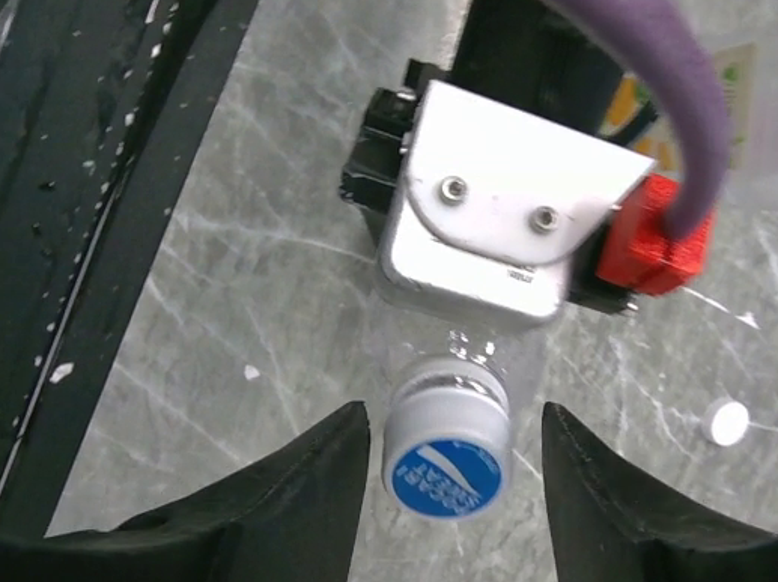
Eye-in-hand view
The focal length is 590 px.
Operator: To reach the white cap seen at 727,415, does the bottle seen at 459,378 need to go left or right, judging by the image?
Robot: Right
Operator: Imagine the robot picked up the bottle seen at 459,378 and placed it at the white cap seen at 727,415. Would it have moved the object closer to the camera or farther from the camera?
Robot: Farther
